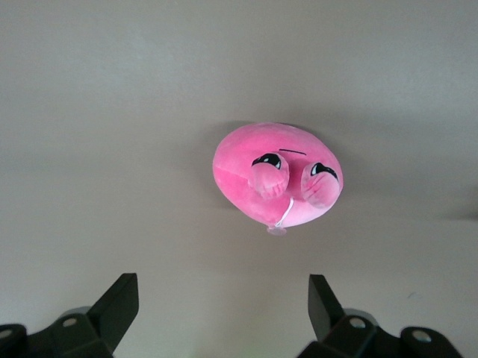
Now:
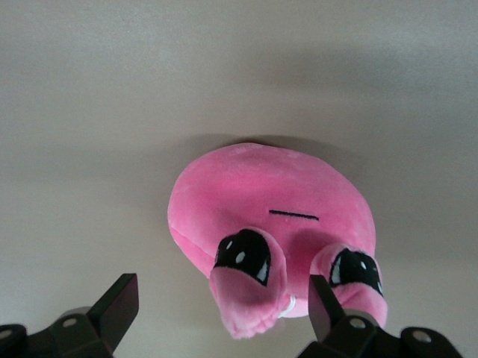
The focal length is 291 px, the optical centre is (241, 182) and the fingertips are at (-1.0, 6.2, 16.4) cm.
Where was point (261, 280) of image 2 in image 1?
[277, 167]
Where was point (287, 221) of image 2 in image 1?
[289, 154]
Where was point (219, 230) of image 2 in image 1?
[250, 162]
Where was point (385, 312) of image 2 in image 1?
[337, 187]
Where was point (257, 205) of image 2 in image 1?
[272, 146]
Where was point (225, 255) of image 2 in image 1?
[258, 161]
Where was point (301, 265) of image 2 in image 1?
[296, 177]
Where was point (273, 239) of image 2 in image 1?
[282, 156]
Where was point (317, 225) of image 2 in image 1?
[305, 157]
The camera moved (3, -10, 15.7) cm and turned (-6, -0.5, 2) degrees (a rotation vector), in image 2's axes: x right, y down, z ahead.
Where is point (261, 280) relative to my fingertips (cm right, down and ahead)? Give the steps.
Match in image 1: (277, 167)
Lens distortion: small
Corrected for the turn = (277, 167) rotated by (6, 0.5, -2) degrees = (279, 135)
Shift in y = 135 - 280 = -145 px
Pixels from centre = 135 - 182 = -47 px
Depth = (focal length * move down - pixels from centre * move ahead) / shift = (291 * (-10) - (-47) * 15.7) / (-145) = (-2910 - (-737.9)) / (-145) = -2172.1 / (-145) = 15.0 cm
Right of the camera = (x - centre x) * depth / focal length = (261 - 241) * 15.0 / 291 = 1.0 cm
Down from the camera = (y - centre y) * depth / focal length = (280 - 182) * 15.0 / 291 = 5.1 cm
Offset = (right, down, depth) - fingertips = (1.0, 5.1, 15.0) - (-1.0, 6.2, 16.4) = (2.0, -1.1, -1.4) cm
Between the fingers? maybe
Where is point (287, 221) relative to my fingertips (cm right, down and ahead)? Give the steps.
Match in image 1: (289, 154)
Lens distortion: small
Corrected for the turn = (289, 154) rotated by (6, 0.5, -2) degrees = (291, 121)
Shift in y = 121 - 221 = -100 px
Pixels from centre = 121 - 182 = -61 px
Depth = (focal length * move down - pixels from centre * move ahead) / shift = (291 * (-10) - (-61) * 15.7) / (-100) = (-2910 - (-957.7)) / (-100) = -1952.3 / (-100) = 19.5 cm
Right of the camera = (x - centre x) * depth / focal length = (287 - 241) * 19.5 / 291 = 3.1 cm
Down from the camera = (y - centre y) * depth / focal length = (221 - 182) * 19.5 / 291 = 2.6 cm
Offset = (right, down, depth) - fingertips = (3.1, 2.6, 19.5) - (-1.0, 6.2, 16.4) = (4.1, -3.6, 3.1) cm
Between the fingers? no
